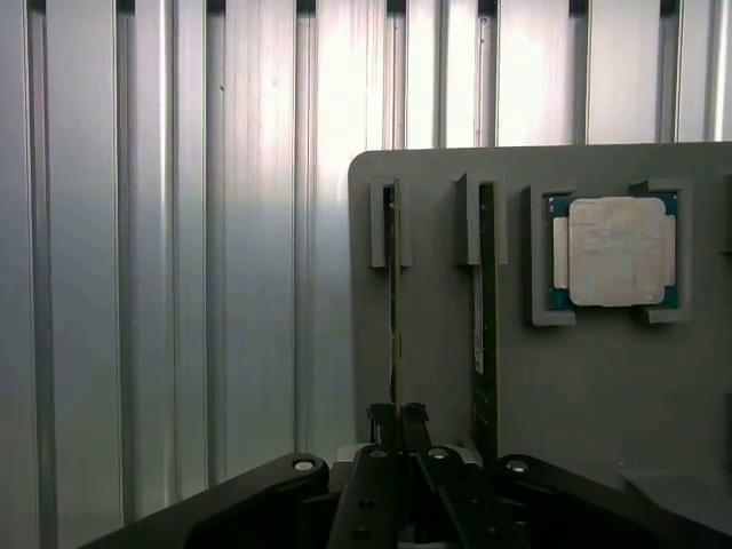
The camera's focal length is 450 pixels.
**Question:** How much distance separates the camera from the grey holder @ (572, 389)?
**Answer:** 7.5 in

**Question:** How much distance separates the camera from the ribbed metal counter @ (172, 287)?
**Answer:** 8.0 in

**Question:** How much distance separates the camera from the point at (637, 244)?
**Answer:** 7.0 in

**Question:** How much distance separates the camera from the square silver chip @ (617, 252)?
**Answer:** 7.0 in

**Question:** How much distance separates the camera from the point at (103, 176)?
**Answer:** 7.9 in

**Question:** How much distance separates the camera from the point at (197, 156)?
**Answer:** 7.8 in

